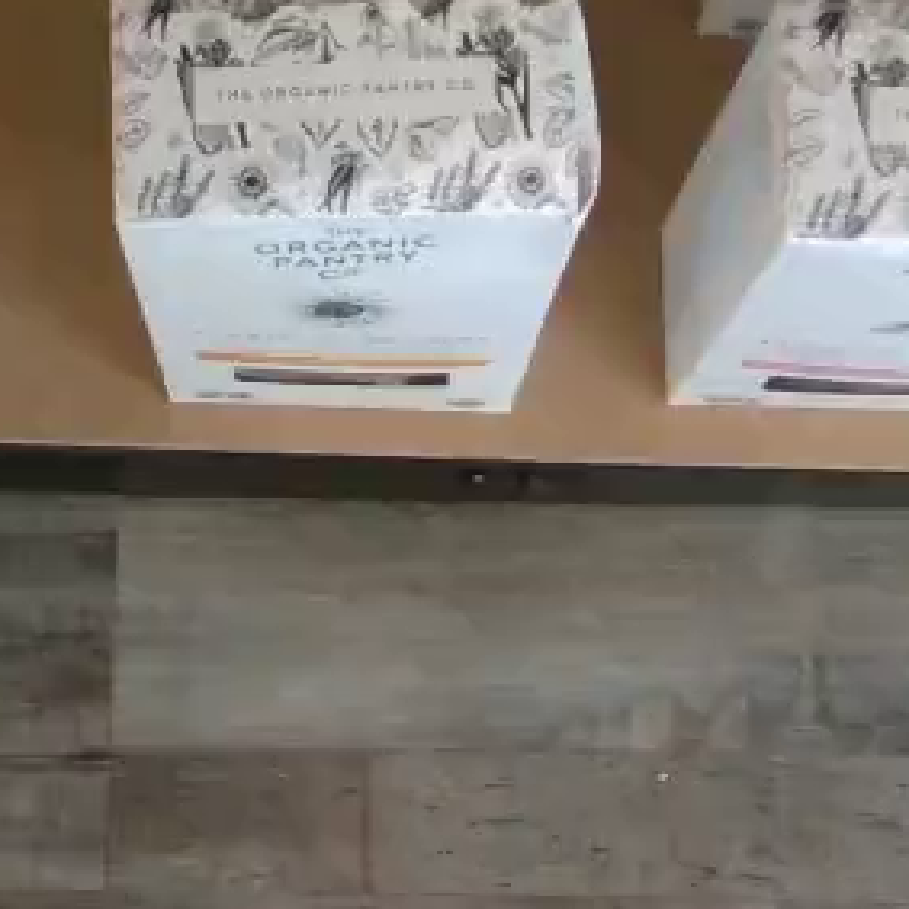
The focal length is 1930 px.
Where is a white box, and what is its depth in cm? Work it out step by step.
Pixel: (354, 181)
Edges: (116, 196), (588, 205)
Span in the image = √((588 − 116)² + (205 − 196)²) = 472 px
Actual span ≈ 12.1 cm
Depth = focal length × actual span ÷ span in the image = 1930 × 12.1 ÷ 472 = 49.5 cm
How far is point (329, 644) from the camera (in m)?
0.732
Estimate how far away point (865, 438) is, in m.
0.669
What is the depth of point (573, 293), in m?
0.679
